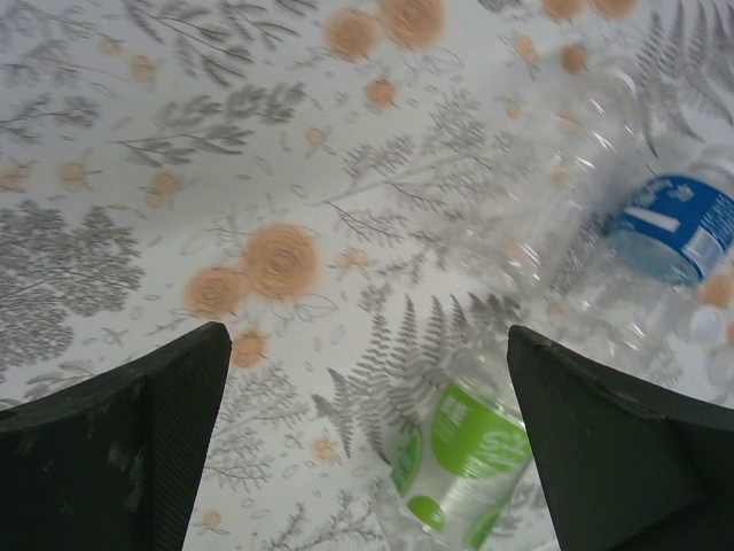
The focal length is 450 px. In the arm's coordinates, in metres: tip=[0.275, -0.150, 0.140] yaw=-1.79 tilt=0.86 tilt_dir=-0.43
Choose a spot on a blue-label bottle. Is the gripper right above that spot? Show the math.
Blue-label bottle: at (677, 224)
Where the gripper would land: (318, 300)
Offset right in the image: about 0.207 m
Offset up in the image: about 0.044 m
Image right, in the arm's axes = (cos(yaw), sin(yaw)) = (cos(-1.79), sin(-1.79)) = (-0.217, -0.976)
Image up, in the arm's axes = (-sin(yaw), cos(yaw)) = (0.976, -0.217)
Move = offset right * image right + offset up * image up = 0.207 * (-0.217, -0.976) + 0.044 * (0.976, -0.217) = (-0.002, -0.212) m
Target = tip + move = (0.275, -0.150) + (-0.002, -0.212) = (0.273, -0.362) m
Distance to move = sqrt((-0.002)^2 + (-0.212)^2) = 0.212 m
Lined up (within 0.02 m)? 0.212 >= 0.02, so no
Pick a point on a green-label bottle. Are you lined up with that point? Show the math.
Green-label bottle: at (465, 454)
Where the gripper would land: (318, 300)
Offset right in the image: about 0.074 m
Offset up in the image: about -0.082 m
Image right, in the arm's axes = (cos(yaw), sin(yaw)) = (cos(-1.79), sin(-1.79)) = (-0.217, -0.976)
Image up, in the arm's axes = (-sin(yaw), cos(yaw)) = (0.976, -0.217)
Move = offset right * image right + offset up * image up = 0.074 * (-0.217, -0.976) + (-0.082) * (0.976, -0.217) = (-0.096, -0.054) m
Target = tip + move = (0.275, -0.150) + (-0.096, -0.054) = (0.179, -0.204) m
Distance to move = sqrt((-0.096)^2 + (-0.054)^2) = 0.110 m
Lined up (within 0.02 m)? 0.110 >= 0.02, so no
